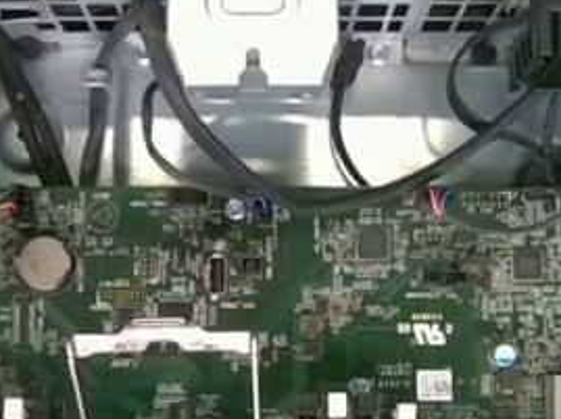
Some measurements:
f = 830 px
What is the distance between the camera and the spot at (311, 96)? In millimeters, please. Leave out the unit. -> 251
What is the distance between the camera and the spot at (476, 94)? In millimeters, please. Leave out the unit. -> 341
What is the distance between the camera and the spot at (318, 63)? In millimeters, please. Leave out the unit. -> 242
